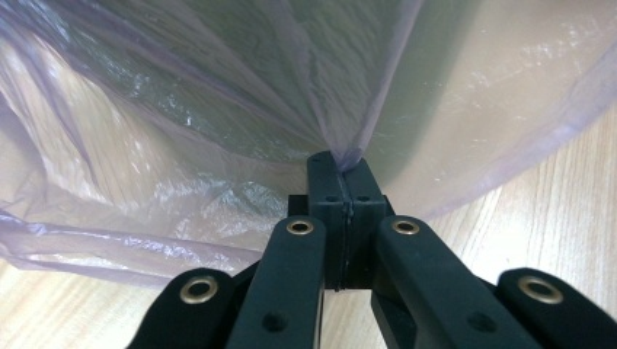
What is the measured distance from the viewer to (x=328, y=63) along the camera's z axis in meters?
0.17

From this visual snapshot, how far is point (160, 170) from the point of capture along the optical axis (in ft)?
0.54

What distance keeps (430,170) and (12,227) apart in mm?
212

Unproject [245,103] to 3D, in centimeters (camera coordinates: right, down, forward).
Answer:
(-3.4, -3.8, 16.8)

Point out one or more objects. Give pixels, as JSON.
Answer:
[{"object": "bag film", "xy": [219, 109]}]

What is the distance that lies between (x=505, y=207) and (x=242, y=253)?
12.9 centimetres

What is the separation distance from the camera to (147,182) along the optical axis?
0.538 feet

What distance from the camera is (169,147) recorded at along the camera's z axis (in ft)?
0.54

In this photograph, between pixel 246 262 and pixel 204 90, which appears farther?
pixel 204 90

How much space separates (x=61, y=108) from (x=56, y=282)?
0.297ft

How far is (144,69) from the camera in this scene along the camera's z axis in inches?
6.75

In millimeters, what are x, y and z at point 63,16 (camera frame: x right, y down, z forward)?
(-134, -87, 172)

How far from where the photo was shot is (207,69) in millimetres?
172

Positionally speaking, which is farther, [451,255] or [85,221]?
[85,221]

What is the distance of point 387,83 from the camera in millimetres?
169

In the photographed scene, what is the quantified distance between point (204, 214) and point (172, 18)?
0.11 m

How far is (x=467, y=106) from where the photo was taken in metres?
0.18
